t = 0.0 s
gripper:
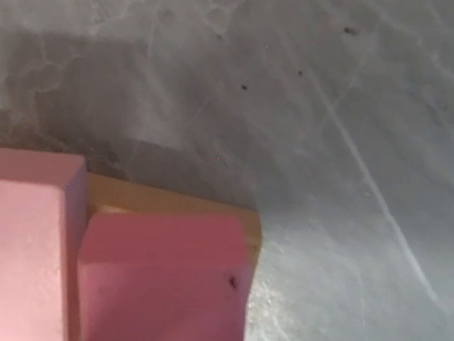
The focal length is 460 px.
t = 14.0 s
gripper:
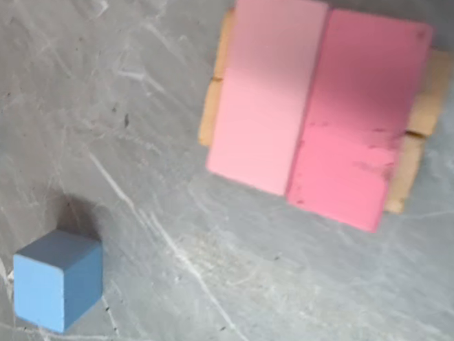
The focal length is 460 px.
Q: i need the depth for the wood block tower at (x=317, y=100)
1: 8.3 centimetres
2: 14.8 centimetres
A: 2
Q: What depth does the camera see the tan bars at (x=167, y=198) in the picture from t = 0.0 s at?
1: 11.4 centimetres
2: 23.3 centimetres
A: 1
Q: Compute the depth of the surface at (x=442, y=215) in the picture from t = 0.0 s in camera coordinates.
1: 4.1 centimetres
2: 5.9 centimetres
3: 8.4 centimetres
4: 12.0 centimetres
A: 4
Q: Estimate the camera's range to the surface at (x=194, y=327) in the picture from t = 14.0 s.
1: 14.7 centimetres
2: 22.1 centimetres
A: 2
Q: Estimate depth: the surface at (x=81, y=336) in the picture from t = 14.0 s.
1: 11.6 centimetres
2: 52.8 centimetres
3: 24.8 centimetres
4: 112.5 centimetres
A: 3
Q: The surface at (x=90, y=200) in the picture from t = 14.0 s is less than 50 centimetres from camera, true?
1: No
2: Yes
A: 2
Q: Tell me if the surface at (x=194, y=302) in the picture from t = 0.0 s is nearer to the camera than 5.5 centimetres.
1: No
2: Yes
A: 1
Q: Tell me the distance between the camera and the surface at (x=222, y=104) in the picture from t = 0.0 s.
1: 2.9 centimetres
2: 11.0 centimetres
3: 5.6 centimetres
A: 2
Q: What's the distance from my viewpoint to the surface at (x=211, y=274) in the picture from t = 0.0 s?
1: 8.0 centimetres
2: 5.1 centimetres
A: 1
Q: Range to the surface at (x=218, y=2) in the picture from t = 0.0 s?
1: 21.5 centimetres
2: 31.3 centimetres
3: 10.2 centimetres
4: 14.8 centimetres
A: 3
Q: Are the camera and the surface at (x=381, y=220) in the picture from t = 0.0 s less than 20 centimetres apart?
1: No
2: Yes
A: 2
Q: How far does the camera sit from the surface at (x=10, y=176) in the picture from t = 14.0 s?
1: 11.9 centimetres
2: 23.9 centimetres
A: 2
